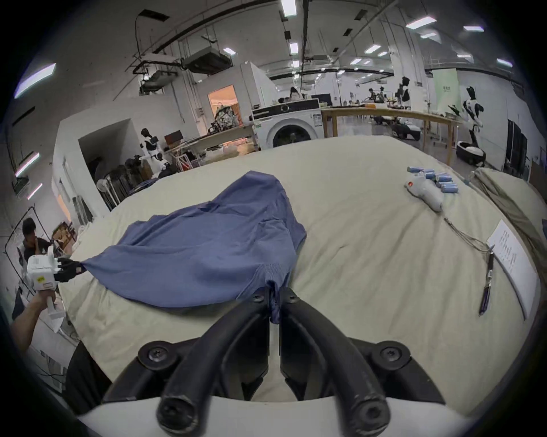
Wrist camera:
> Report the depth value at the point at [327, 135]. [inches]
51.6 inches
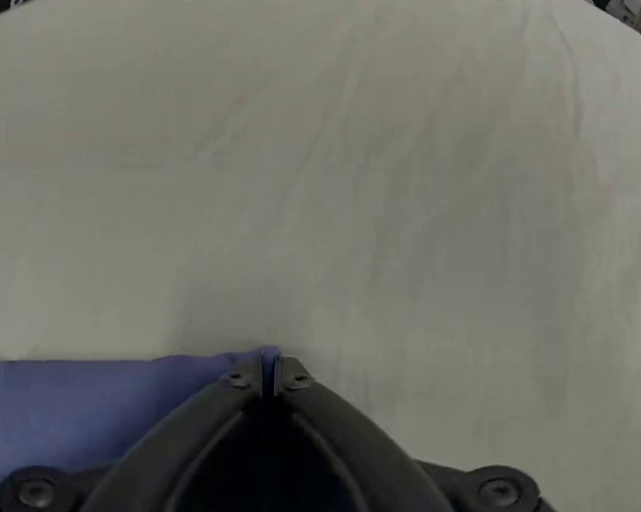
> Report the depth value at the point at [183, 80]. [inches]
7.2 inches
